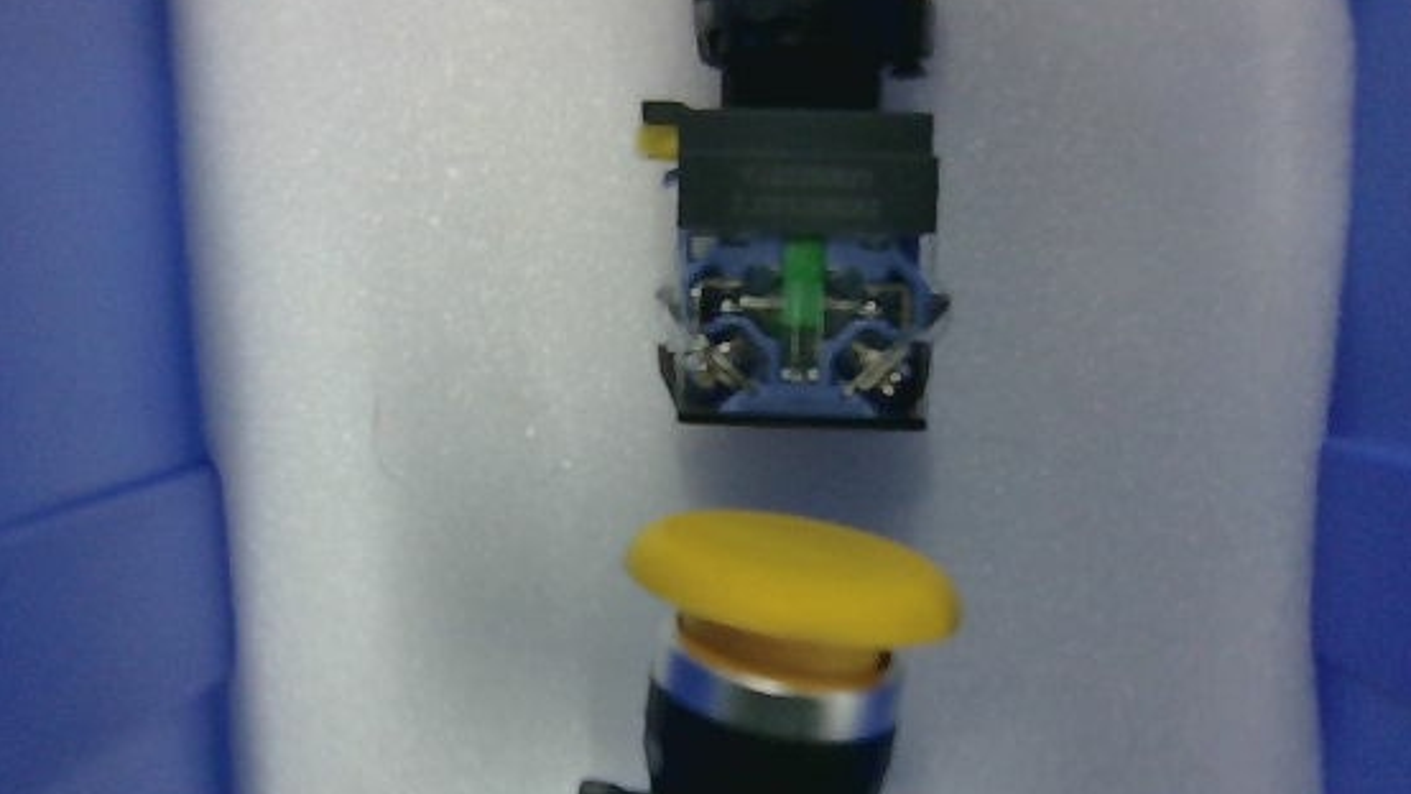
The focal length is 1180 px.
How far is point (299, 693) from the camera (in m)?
0.19
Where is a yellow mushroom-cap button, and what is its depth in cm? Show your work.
Location: (782, 575)
Edge pixels: (628, 550), (957, 605)
Size in pixels = √((957 − 628)² + (605 − 550)²) = 334 px
Physical size ≈ 4.0 cm
Depth = focal length × physical size ÷ size in pixels = 1180 × 4.0 ÷ 334 = 14.1 cm
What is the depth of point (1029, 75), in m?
0.17
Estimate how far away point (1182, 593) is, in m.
0.18
